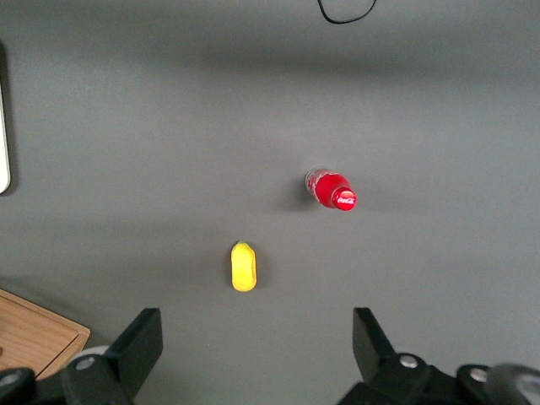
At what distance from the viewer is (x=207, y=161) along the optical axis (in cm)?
58.3

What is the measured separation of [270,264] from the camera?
62.2 centimetres

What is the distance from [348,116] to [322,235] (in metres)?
0.218

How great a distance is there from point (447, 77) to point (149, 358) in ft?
2.069

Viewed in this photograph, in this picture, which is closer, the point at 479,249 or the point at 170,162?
the point at 170,162

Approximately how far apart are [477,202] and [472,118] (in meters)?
0.155

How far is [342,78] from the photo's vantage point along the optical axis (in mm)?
573

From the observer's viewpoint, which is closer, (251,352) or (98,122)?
(98,122)

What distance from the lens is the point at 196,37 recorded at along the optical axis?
21.47 inches

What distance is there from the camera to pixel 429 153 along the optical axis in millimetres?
601

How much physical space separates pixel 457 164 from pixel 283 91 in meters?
0.340

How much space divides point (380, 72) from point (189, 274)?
493mm

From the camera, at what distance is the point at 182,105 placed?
0.565 metres

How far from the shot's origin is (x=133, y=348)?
0.115 m

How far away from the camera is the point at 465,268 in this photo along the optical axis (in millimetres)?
649

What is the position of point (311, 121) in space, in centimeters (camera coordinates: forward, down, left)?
(58.3, -13.8, -6.4)

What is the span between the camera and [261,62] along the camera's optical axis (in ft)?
1.837

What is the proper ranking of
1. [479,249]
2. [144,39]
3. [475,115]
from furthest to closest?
[479,249] > [475,115] > [144,39]

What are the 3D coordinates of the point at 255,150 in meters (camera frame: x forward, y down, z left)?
(0.584, -0.086, 0.035)

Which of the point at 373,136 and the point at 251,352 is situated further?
the point at 251,352

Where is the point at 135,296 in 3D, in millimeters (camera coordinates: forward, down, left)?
(624, 179, 259)

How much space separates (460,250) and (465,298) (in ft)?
0.337

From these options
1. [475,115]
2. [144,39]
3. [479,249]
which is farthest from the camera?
[479,249]
